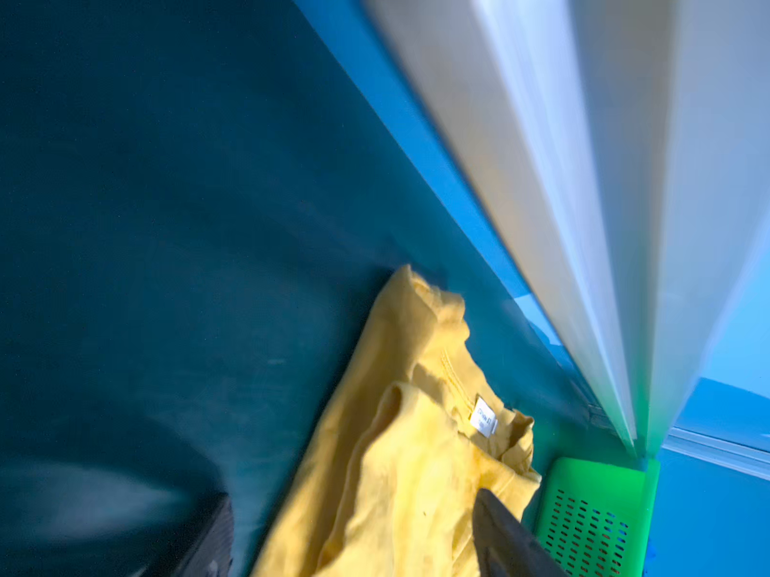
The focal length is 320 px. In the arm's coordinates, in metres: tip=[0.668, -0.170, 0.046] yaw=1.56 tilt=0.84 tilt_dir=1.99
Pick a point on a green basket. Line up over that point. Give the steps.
Green basket: at (592, 515)
Going straight down, the gripper lands at: (300, 447)
Offset right in the image ≈ 0.353 m
Offset up in the image ≈ -0.214 m
Image right, in the arm's axes = (cos(yaw), sin(yaw)) = (cos(1.56), sin(1.56)) = (0.011, 1.000)
Image up, in the arm's axes = (-sin(yaw), cos(yaw)) = (-1.000, 0.011)
Move = offset right × image right + offset up × image up = 0.353 × (0.011, 1.000) + (-0.214) × (-1.000, 0.011) = (0.218, 0.351) m
New position = tip + move = (0.668, -0.170) + (0.218, 0.351) = (0.886, 0.181) m
Distance to move = √(0.218² + 0.351²) = 0.413 m
Lined up already (within 0.02 m)? 0.413 ≥ 0.02, so no
